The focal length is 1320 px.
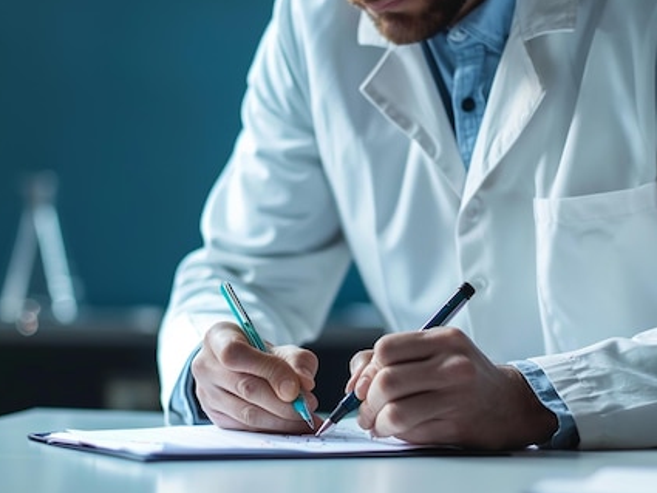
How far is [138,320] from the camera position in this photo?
9.77 feet

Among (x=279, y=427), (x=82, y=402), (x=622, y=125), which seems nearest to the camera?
(x=279, y=427)

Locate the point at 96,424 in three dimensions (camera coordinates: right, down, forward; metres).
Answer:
(-0.27, 0.21, 1.54)

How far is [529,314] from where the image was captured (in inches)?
63.4

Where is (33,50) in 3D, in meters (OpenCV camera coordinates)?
(-0.77, -0.51, 3.47)

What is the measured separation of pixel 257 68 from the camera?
1.96 meters

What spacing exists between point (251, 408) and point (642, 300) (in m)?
0.50

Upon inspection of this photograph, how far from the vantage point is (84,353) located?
3218 mm

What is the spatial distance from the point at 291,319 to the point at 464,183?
364mm

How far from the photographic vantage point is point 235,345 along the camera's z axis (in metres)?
1.33

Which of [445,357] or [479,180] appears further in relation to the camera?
[479,180]

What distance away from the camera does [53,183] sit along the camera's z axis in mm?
3438

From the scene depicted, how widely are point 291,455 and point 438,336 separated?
0.55ft

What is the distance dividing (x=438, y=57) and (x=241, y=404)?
62 cm

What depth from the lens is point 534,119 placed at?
1586 mm

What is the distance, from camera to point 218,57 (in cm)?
346

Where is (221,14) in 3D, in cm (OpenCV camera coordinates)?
(-28, -61, 346)

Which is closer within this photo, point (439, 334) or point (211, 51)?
point (439, 334)

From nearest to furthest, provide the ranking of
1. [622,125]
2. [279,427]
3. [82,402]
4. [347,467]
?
[347,467] → [279,427] → [622,125] → [82,402]

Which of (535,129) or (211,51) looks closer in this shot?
(535,129)

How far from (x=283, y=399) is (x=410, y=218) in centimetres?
51

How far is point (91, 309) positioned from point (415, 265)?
6.08 ft

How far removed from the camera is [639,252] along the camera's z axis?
59.6 inches
